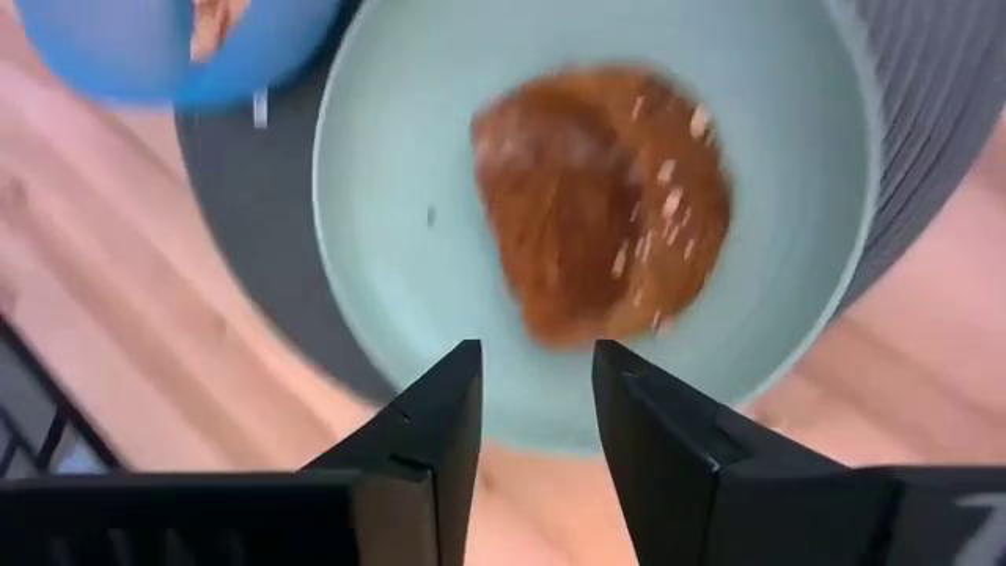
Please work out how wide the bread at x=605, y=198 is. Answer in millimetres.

87 millimetres

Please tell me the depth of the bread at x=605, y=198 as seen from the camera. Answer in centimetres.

18.5 centimetres

